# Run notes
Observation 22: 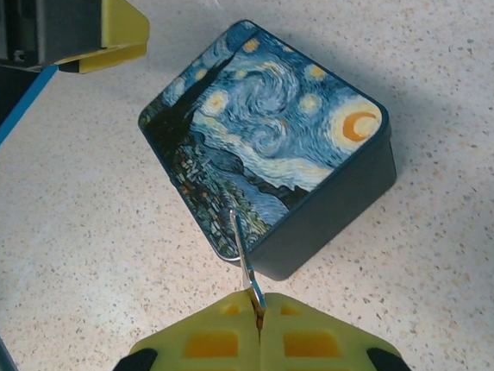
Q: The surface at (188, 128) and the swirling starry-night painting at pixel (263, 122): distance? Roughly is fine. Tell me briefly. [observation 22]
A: roughly 64 mm
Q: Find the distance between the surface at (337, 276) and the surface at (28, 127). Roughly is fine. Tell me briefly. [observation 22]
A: 548 mm or so.
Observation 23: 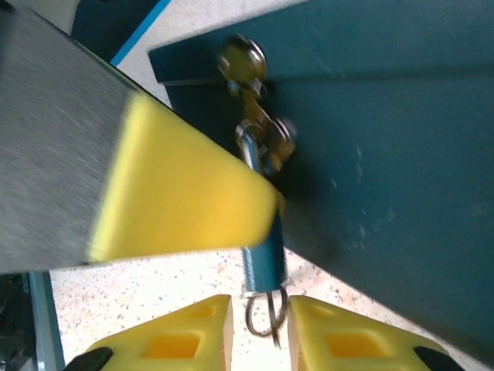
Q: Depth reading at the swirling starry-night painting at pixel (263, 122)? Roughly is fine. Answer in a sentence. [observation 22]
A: The camera is 224 mm from the swirling starry-night painting at pixel (263, 122).
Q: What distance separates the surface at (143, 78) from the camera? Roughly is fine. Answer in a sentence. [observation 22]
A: I'd estimate 457 mm.
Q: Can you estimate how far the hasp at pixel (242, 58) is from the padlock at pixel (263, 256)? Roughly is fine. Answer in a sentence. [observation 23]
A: My estimate is 51 mm.
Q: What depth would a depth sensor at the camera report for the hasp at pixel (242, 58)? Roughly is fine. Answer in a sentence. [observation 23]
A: The camera is 89 mm from the hasp at pixel (242, 58).
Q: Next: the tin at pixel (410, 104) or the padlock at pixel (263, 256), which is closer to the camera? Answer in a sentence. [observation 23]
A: The nearer one is the tin.
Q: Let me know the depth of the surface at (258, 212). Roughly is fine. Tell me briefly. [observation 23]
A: About 79 mm from the camera.
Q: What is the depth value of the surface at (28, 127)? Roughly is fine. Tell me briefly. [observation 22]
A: Maybe 552 mm.
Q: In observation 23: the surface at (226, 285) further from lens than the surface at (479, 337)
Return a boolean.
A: true
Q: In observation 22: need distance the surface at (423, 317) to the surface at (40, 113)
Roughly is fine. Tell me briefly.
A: About 599 mm.
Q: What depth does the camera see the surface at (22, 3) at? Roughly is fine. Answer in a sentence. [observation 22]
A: It's roughly 186 mm from the lens.
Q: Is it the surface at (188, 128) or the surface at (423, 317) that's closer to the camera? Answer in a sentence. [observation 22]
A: The surface at (423, 317) is closer.
